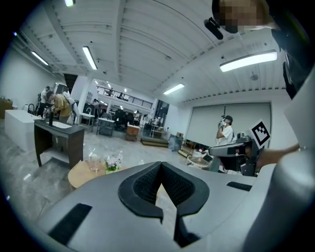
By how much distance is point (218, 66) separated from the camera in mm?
1252

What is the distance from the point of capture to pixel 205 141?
2.89 m

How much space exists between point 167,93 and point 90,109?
3713 millimetres

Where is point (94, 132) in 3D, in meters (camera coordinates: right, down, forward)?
(-3.123, 0.367, 2.916)

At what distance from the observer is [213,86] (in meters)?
2.08

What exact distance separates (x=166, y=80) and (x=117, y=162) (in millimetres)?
2981

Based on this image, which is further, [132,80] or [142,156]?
[132,80]

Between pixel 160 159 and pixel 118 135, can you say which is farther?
pixel 118 135

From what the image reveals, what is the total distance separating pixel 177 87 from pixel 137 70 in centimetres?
155.4

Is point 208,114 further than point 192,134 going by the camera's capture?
No

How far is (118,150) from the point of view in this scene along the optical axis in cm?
213.5

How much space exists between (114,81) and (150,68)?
7.011 ft

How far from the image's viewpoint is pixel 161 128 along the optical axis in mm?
4962

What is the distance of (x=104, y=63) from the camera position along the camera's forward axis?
1.94m

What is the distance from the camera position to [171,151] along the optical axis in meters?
3.42

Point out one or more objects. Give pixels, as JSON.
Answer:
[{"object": "table", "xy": [81, 175]}]

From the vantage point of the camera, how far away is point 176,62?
1.67m

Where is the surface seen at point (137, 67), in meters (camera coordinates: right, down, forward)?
(-0.756, -2.002, 2.172)
